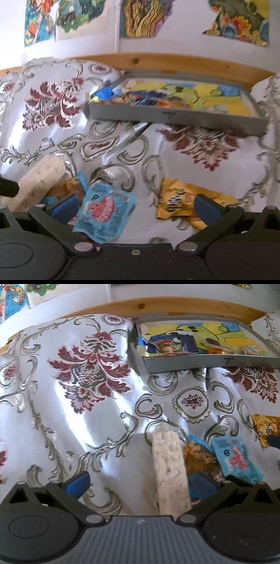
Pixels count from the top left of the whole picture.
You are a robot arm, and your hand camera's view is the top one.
Query: What is the distance between the camera and the yellow packet at [184, 198]? Use inches.
Result: ~8.5 in
Query: How far away does pixel [139, 48] sit from the point where this was shot? Use inches.
Result: ~22.9 in
Query: How much extra depth does pixel [17, 25] have over pixel [83, 207]? Use inches.
Result: ~18.0 in
